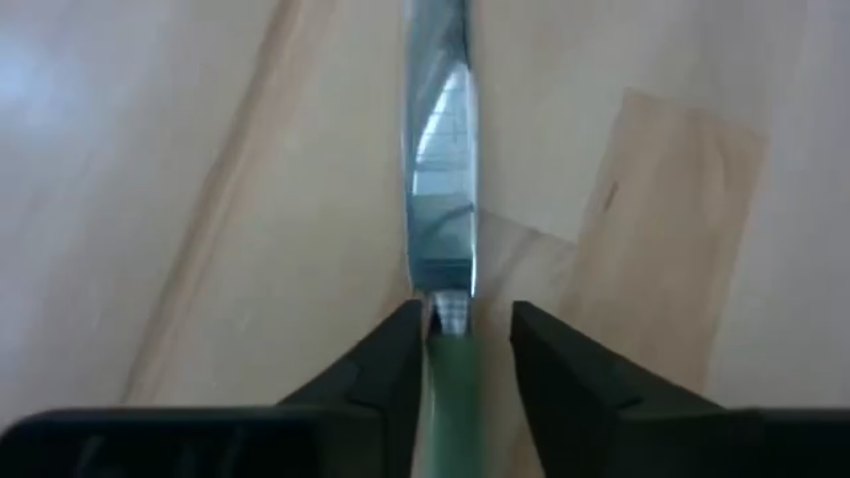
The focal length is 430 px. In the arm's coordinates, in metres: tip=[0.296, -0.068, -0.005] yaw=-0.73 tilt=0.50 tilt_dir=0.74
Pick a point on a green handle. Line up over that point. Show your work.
Green handle: pixel (452, 391)
Going straight down, the gripper lands at: (468, 318)
Offset right in the image ≈ -0.005 m
Offset up in the image ≈ -0.017 m
Image right, in the arm's axes = (cos(yaw), sin(yaw)) = (cos(-0.73), sin(-0.73)) = (0.745, -0.667)
Image up, in the arm's axes = (-sin(yaw), cos(yaw)) = (0.667, 0.745)
Move = offset right · image right + offset up · image up = -0.005 · (0.745, -0.667) + (-0.017) · (0.667, 0.745) = (-0.015, -0.009) m
Target = tip + move = (0.296, -0.068) + (-0.015, -0.009) = (0.281, -0.077) m
Distance to move = √((-0.015)² + (-0.009)²) = 0.017 m
Lined up before the move (within 0.02 m)? 0.017 < 0.02, so yes
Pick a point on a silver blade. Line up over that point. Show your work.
Silver blade: pixel (441, 199)
Going straight down, the gripper lands at: (468, 318)
Offset right in the image ≈ -0.008 m
Offset up in the image ≈ 0.029 m
Image right, in the arm's axes = (cos(yaw), sin(yaw)) = (cos(-0.73), sin(-0.73)) = (0.745, -0.667)
Image up, in the arm's axes = (-sin(yaw), cos(yaw)) = (0.667, 0.745)
Move = offset right · image right + offset up · image up = -0.008 · (0.745, -0.667) + 0.029 · (0.667, 0.745) = (0.013, 0.027) m
Target = tip + move = (0.296, -0.068) + (0.013, 0.027) = (0.309, -0.041) m
Distance to move = √(0.013² + 0.027²) = 0.030 m
Lined up before the move (within 0.02 m)? 0.030 ≥ 0.02, so no
